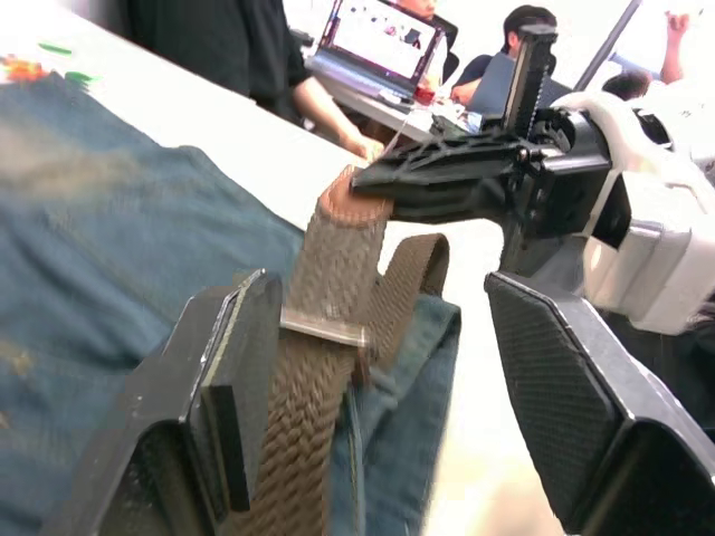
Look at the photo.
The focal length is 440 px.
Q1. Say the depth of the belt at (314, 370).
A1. 12.6 cm

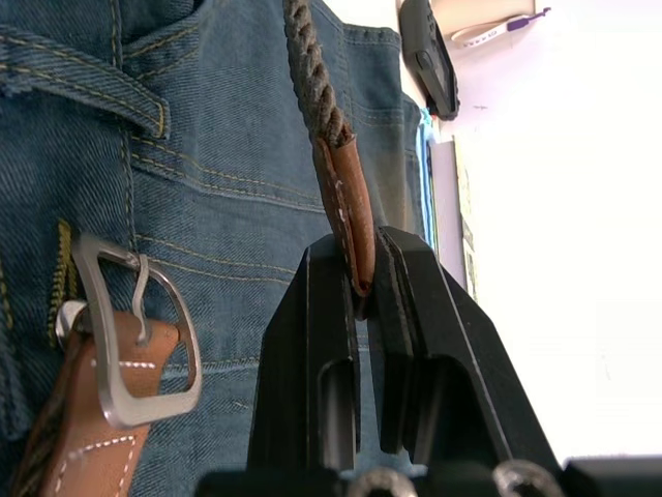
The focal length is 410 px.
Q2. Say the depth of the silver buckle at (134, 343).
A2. 9.7 cm

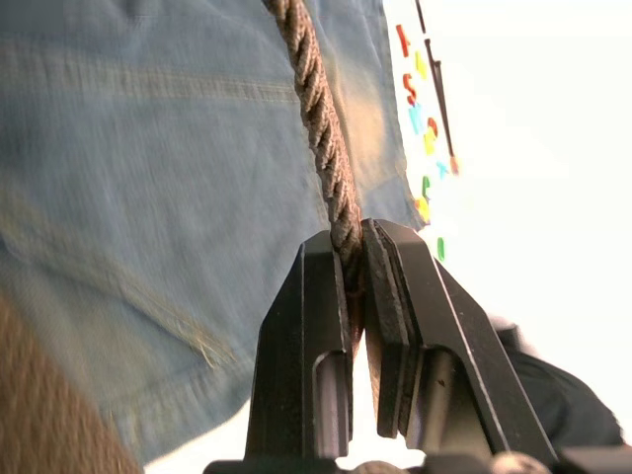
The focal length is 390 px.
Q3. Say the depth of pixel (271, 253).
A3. 23.5 cm

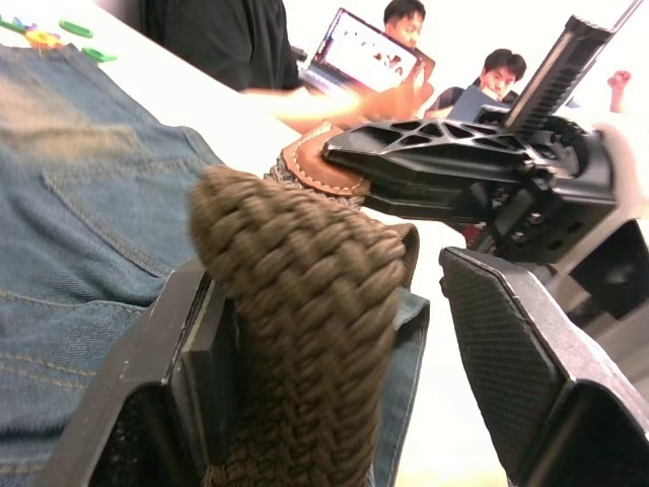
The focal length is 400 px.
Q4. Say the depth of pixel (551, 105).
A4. 14.0 cm

